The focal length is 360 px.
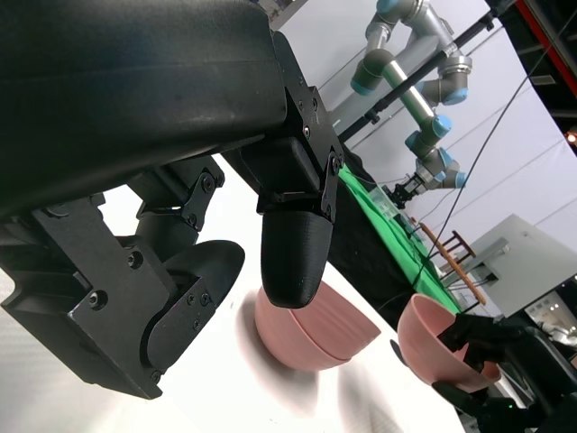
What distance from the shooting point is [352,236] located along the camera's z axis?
1.03m

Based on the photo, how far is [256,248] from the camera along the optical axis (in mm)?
496

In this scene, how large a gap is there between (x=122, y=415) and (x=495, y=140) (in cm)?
239.8

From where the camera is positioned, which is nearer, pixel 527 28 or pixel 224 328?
pixel 224 328

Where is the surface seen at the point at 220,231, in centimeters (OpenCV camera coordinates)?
(-9.0, 1.8, 44.2)

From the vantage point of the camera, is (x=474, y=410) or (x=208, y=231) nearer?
(x=474, y=410)

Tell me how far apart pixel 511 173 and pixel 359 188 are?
153.7 centimetres

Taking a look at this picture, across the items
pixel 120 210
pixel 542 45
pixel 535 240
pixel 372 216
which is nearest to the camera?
pixel 120 210

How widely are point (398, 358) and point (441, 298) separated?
52.8 centimetres

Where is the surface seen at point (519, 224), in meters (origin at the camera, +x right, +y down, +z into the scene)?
(1.136, 0.039, 1.779)

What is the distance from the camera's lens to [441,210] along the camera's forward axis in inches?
84.49

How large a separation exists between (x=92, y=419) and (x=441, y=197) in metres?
2.18

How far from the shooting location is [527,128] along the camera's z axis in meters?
2.09

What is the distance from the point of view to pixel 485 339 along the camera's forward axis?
35.0 cm

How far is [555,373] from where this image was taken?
306mm

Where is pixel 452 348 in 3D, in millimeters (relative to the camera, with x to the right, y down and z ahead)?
(171, 143, 382)

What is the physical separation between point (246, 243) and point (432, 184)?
1235 mm

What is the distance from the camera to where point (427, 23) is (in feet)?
5.43

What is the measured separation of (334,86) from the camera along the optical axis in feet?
6.74

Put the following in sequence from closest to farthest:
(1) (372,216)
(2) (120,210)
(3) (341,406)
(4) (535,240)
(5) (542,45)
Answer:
1. (2) (120,210)
2. (3) (341,406)
3. (1) (372,216)
4. (4) (535,240)
5. (5) (542,45)

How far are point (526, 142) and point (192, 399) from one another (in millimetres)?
2446

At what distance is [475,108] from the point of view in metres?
2.06

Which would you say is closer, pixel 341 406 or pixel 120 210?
pixel 120 210
